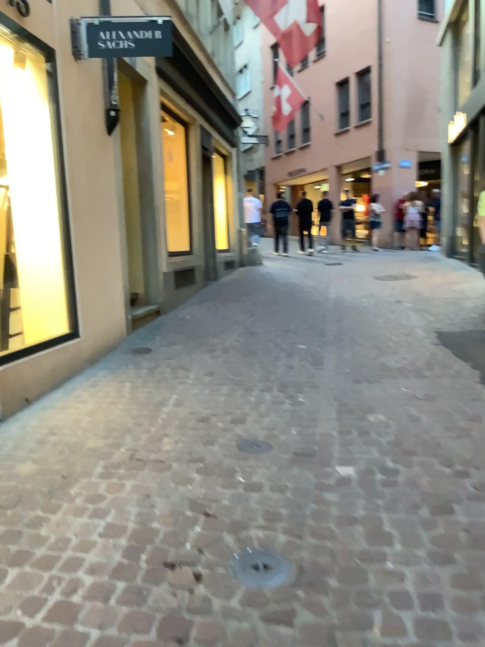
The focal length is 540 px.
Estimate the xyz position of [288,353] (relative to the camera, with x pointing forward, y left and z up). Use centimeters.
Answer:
(469, -41, -33)

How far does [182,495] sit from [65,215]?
2.66 metres

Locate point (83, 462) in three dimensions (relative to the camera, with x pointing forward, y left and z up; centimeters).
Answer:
(270, 79, -73)

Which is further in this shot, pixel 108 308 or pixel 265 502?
pixel 108 308

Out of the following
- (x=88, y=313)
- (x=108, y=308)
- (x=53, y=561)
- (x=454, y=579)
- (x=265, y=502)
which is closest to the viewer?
(x=454, y=579)

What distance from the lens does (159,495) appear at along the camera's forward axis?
2.37 m

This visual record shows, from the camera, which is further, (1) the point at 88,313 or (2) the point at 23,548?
(1) the point at 88,313

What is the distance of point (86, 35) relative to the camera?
170 inches

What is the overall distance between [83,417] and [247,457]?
3.89 feet

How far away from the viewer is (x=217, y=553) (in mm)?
1952

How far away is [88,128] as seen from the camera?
452 centimetres

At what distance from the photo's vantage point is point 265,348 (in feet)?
16.0

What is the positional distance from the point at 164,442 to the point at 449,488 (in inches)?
57.3

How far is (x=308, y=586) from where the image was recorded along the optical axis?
178 centimetres

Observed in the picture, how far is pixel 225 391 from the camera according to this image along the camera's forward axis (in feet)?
12.4

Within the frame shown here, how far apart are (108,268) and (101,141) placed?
1107 millimetres

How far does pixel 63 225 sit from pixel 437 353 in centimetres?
320

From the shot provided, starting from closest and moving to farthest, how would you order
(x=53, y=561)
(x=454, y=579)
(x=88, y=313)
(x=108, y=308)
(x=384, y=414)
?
(x=454, y=579), (x=53, y=561), (x=384, y=414), (x=88, y=313), (x=108, y=308)

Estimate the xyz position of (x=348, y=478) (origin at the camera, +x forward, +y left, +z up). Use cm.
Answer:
(250, -50, -75)

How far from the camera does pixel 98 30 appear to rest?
4.36 meters

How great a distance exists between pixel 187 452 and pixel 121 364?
1.90m

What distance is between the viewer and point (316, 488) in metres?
2.42

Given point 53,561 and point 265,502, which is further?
point 265,502
